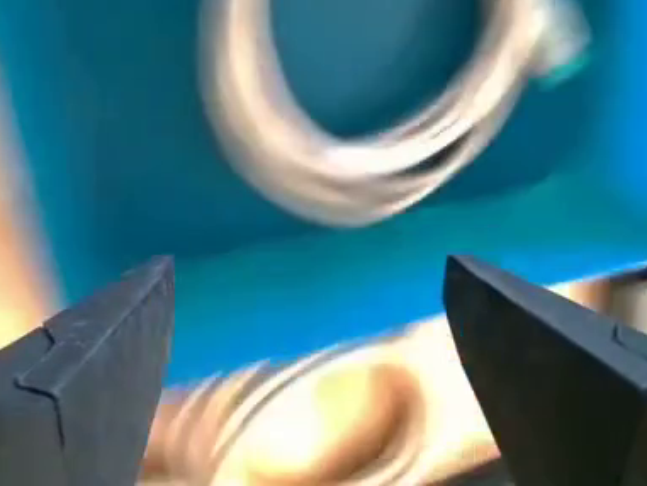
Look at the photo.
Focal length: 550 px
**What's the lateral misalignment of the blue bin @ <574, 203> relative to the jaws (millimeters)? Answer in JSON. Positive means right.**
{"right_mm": 135}

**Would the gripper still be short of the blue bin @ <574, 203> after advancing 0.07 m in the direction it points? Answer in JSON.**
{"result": true}

